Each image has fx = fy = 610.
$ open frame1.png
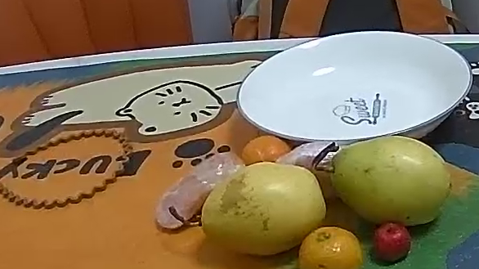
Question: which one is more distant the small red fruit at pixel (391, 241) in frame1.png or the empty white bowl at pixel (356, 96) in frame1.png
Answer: the empty white bowl

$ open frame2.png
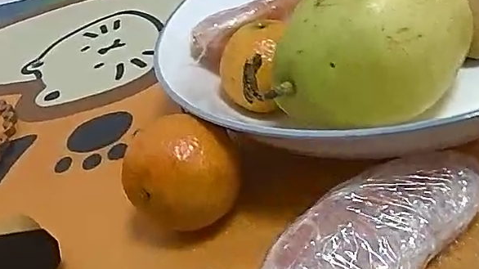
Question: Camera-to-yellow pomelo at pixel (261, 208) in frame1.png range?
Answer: 15.0 inches

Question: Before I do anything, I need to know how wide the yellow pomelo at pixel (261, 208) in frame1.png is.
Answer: 3.2 inches

